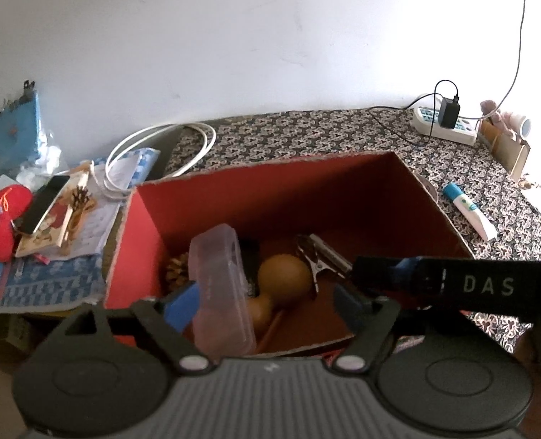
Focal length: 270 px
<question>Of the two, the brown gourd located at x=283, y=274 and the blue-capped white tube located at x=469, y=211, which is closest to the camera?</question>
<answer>The brown gourd.</answer>
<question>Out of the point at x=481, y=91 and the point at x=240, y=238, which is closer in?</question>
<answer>The point at x=240, y=238.</answer>
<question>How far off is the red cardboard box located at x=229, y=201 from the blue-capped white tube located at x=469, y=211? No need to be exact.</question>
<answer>About 14 inches.</answer>
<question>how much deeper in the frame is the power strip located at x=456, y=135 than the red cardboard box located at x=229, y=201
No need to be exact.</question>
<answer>About 8 inches.</answer>
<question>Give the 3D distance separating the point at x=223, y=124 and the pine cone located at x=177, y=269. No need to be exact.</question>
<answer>About 16 inches.</answer>
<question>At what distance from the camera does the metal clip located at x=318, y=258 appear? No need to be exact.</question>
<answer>About 12 inches.</answer>
